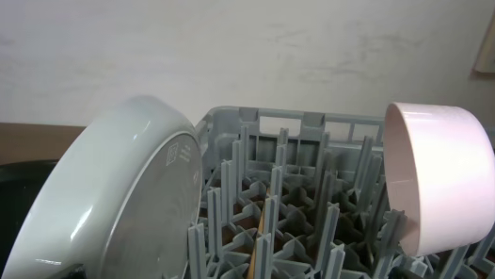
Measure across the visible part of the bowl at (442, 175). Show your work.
True size ≈ 9.9 cm
Opposite edges: (435, 105), (449, 249)
Size in the image = √((449 - 435)² + (249 - 105)²) = 145 px
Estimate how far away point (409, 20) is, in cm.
49.7
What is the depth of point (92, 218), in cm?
9.7
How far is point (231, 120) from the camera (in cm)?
46.8
